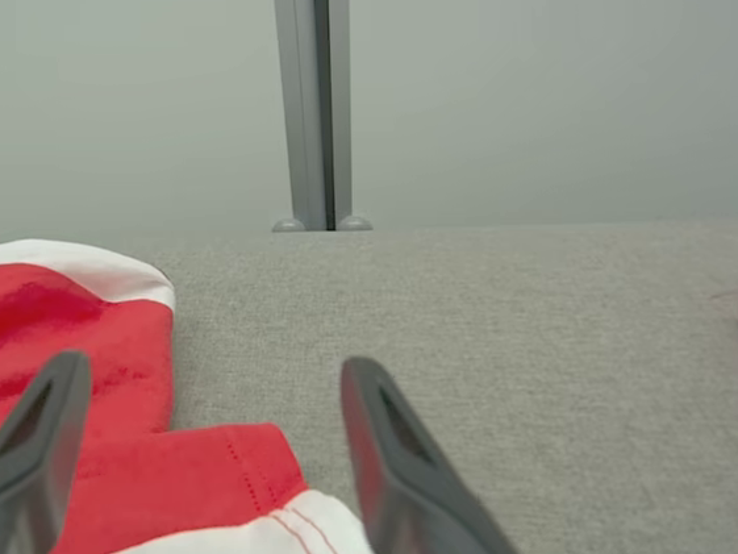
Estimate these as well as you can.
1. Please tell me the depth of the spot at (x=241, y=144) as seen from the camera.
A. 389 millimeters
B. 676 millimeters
B. 676 millimeters
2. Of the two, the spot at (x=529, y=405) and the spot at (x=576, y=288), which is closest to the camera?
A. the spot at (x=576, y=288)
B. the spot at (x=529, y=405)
B. the spot at (x=529, y=405)
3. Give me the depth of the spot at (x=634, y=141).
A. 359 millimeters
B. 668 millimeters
B. 668 millimeters
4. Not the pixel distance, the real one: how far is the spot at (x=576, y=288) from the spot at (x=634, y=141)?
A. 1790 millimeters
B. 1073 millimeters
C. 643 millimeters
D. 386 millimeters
D. 386 millimeters
